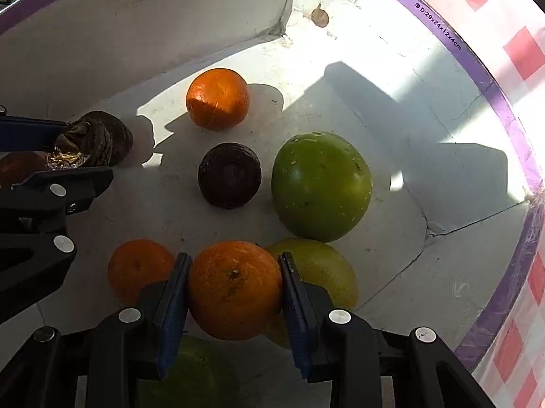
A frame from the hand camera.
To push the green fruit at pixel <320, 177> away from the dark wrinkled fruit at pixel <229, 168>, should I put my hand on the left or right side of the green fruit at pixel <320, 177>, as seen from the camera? left
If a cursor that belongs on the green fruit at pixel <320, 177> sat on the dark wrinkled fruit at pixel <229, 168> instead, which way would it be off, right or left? left
